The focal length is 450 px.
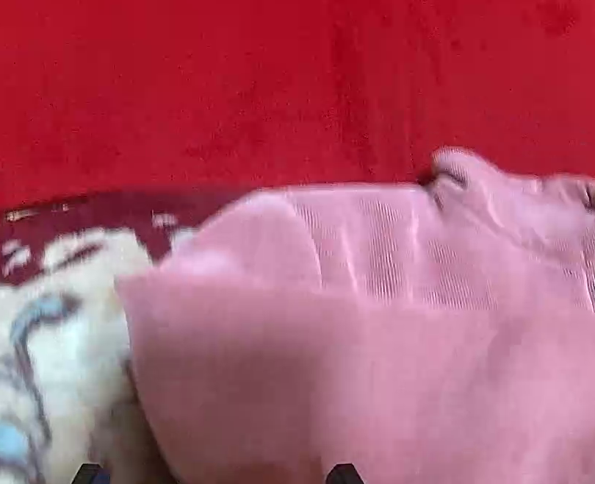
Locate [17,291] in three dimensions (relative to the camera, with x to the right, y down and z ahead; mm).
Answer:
(-152, 21, 214)

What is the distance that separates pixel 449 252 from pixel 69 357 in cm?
19.8

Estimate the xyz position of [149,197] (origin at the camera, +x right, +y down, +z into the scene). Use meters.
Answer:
(-0.096, -0.032, 0.288)

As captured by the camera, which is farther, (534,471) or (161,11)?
(161,11)

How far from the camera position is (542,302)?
0.215 meters

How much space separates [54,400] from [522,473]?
197mm

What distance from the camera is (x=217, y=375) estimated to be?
154 millimetres

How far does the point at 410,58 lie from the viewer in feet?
1.081

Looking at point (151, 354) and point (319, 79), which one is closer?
point (151, 354)

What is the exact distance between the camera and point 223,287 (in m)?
0.179

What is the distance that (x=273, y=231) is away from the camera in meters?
0.209

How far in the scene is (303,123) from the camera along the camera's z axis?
32.7 cm

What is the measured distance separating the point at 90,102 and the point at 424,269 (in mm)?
258

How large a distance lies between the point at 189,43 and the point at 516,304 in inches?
10.83

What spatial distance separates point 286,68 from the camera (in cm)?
32.2

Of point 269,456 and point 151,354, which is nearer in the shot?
point 269,456

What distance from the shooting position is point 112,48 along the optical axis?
30.3cm
